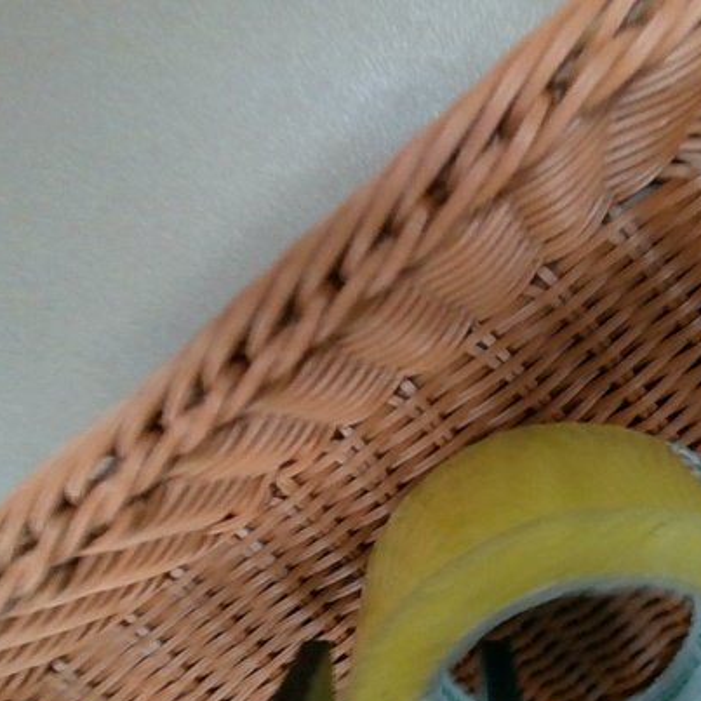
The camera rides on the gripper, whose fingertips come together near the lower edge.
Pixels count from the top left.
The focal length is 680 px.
[request] Report fingertip-to-tape at (606, 607) range. Answer in millimeters.
[reply] 66 millimeters from the fingertips.
